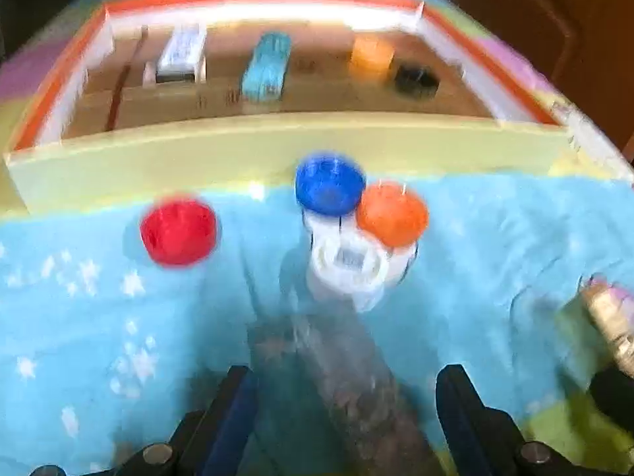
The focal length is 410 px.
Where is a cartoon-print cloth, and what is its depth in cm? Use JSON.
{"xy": [8, 348], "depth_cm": 10.8}
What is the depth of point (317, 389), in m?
0.13
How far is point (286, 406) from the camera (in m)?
0.12
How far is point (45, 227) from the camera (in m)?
0.14
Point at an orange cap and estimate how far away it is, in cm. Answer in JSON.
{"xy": [392, 211], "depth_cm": 16.8}
